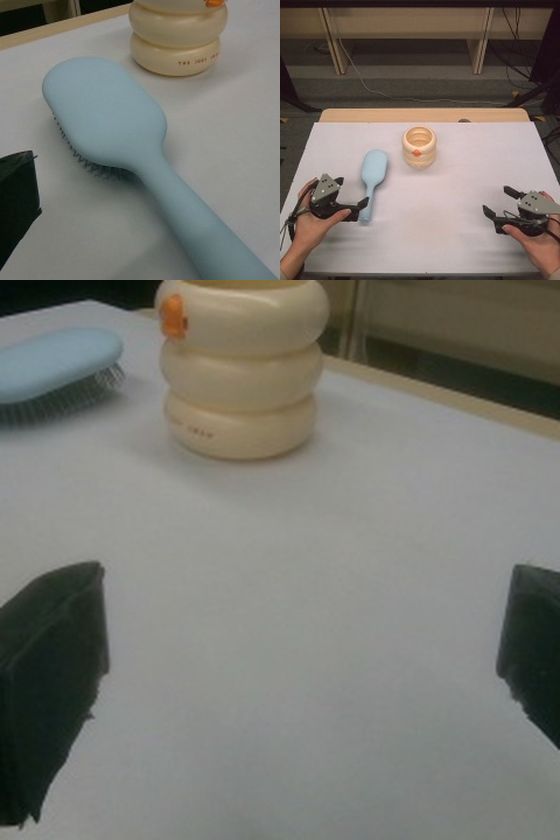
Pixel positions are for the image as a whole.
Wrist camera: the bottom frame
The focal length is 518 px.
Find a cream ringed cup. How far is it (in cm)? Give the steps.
Location: (243, 371)
Edges: (160, 365), (321, 365)
Span in pixels = 321 − 160 = 161 px
Actual span ≈ 9.8 cm
Distance = focal length × actual span / span in pixels = 518 × 9.8 / 161 = 31.5 cm
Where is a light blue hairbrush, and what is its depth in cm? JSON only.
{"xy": [13, 371], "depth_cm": 34.5}
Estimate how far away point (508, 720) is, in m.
0.191
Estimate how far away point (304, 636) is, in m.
0.220
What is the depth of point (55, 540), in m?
0.264
